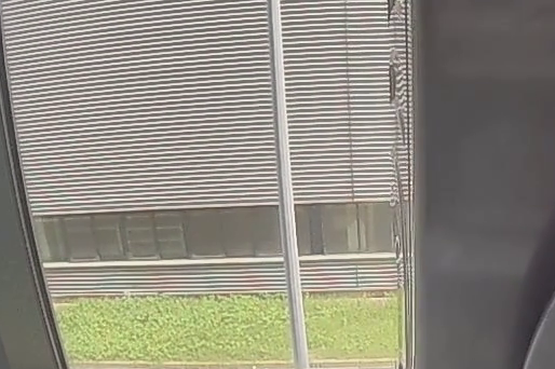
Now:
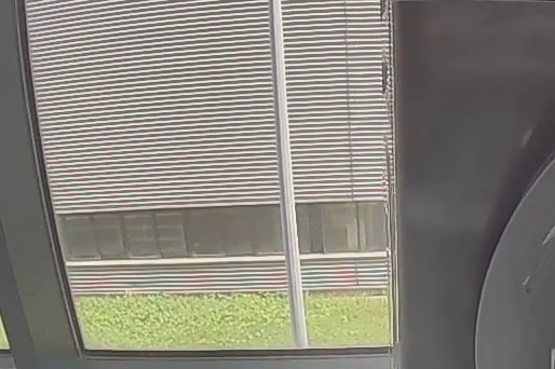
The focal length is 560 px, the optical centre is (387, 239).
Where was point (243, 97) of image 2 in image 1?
[242, 98]
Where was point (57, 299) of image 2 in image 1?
[36, 316]
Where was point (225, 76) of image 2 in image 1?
[223, 76]
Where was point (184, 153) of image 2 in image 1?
[171, 165]
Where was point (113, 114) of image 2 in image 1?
[96, 123]
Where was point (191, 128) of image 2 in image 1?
[179, 139]
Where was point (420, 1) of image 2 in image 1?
out of view
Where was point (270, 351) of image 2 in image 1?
out of view
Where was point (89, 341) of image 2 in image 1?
[75, 358]
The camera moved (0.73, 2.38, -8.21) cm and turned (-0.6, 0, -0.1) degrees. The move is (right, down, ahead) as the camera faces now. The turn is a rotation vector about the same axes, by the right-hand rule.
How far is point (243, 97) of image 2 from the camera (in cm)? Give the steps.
In image 1: (242, 98)
Lens distortion: small
Corrected for the turn = (242, 98) rotated by (0.6, 0, 0.1) degrees = (242, 91)
Disparity in y = 91 − 97 = -6 px, too small to triangulate
Depth by eye ≈ 101.0 cm
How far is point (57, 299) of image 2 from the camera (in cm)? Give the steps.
In image 1: (36, 316)
Lens distortion: too large to triangulate
Depth by eye ≈ 109.0 cm
